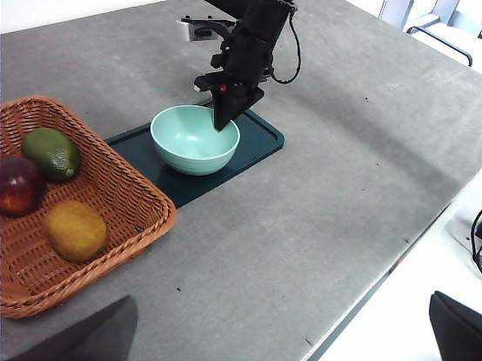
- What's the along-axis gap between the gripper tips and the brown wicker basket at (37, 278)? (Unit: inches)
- 10.5 in
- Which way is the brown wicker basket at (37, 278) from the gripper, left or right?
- Left
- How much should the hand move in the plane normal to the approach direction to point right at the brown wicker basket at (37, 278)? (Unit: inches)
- 10.4 in to the left and 5.8 in down
